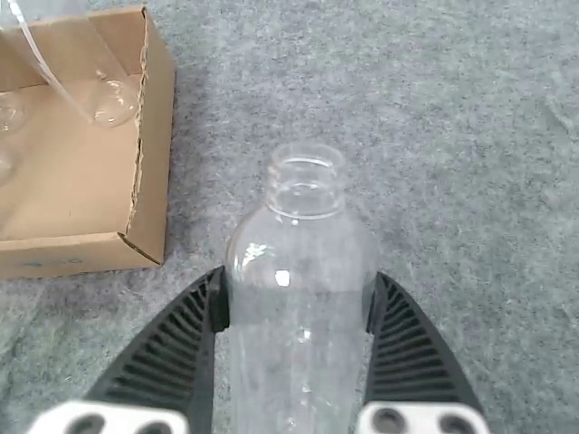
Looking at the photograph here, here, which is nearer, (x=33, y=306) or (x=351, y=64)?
(x=33, y=306)

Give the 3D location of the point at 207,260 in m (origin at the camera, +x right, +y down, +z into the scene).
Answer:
(-0.058, 0.027, 0.260)

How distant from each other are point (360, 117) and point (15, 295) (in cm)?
26.0

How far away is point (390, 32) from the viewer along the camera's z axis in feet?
1.106

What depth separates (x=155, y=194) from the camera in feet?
0.834

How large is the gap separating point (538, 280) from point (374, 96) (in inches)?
6.61

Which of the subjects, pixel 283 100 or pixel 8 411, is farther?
pixel 283 100

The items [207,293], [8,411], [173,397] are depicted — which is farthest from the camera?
[8,411]

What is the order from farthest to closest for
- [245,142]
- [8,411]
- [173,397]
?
[245,142]
[8,411]
[173,397]

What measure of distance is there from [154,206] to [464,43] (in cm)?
26.7

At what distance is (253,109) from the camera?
0.310 metres

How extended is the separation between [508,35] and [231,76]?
0.224m

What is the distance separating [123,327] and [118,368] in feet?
0.581

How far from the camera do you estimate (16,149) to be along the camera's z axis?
1.019ft

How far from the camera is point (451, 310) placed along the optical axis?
23.6 centimetres

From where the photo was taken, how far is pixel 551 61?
0.312 meters

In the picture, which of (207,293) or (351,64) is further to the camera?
(351,64)

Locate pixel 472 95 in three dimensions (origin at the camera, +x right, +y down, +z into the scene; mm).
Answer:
(129, -90, 302)

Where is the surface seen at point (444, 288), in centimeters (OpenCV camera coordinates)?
(8.7, 4.2, 24.2)

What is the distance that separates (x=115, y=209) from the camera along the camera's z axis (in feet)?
0.925

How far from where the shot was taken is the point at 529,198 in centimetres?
26.3

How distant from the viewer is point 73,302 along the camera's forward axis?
25.4 cm

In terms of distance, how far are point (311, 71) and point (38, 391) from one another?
0.283 m
